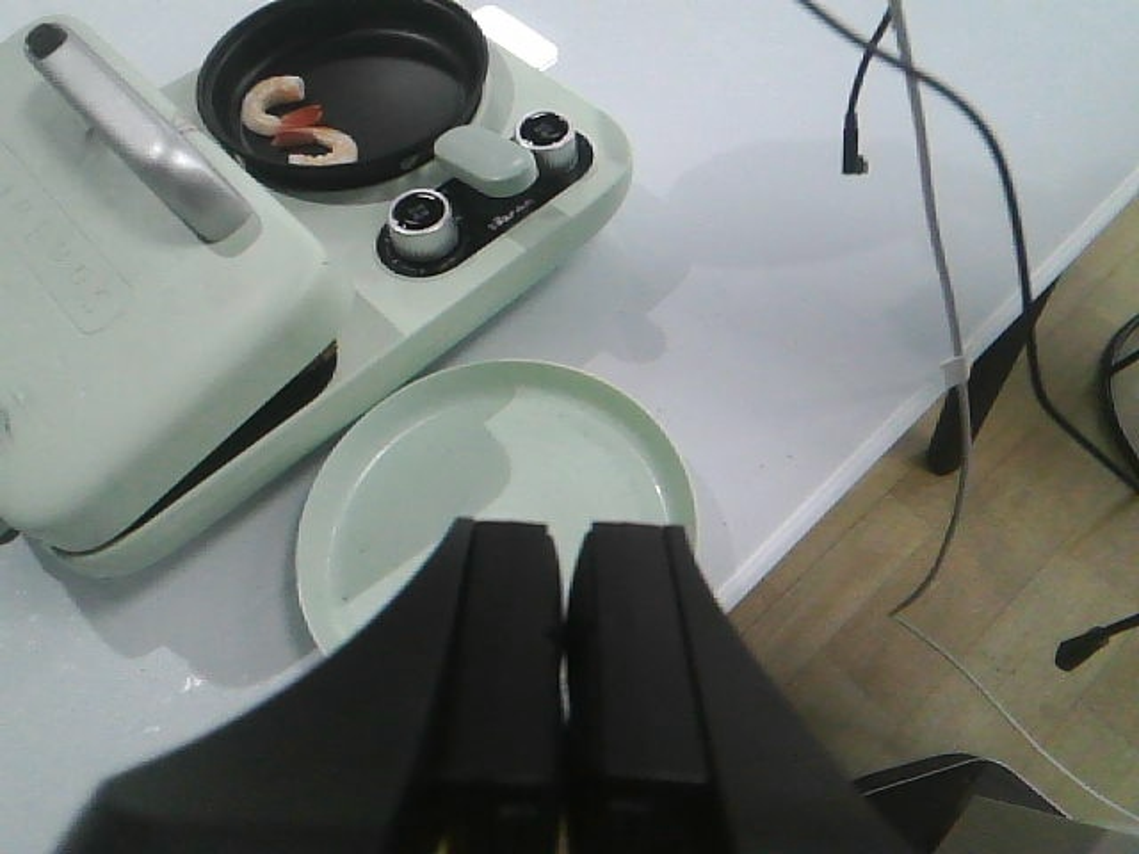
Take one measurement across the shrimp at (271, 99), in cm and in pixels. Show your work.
Actual size ~ 3.9 cm
Edges: (250, 127), (289, 77)
Size in pixels = sqrt((289 - 250)**2 + (127 - 77)**2) = 63 px
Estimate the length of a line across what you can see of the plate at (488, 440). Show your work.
Actual size ~ 17.6 cm
Edges: (300, 534), (664, 434)
Size in pixels = sqrt((664 - 300)**2 + (534 - 434)**2) = 377 px
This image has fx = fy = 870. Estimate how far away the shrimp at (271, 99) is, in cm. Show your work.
Distance = focal length * actual size / size in pixels = 870 * 3.9 / 63 = 53.9 cm
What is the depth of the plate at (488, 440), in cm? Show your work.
Distance = focal length * actual size / size in pixels = 870 * 17.6 / 377 = 40.6 cm
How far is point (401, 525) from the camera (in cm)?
41.7
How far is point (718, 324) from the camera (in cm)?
48.2
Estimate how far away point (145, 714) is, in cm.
38.3
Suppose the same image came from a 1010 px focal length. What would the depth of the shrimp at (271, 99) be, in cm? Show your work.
Distance = focal length * actual size / size in pixels = 1010 * 3.9 / 63 = 62.5 cm
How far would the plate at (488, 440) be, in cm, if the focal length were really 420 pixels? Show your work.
Distance = focal length * actual size / size in pixels = 420 * 17.6 / 377 = 19.6 cm
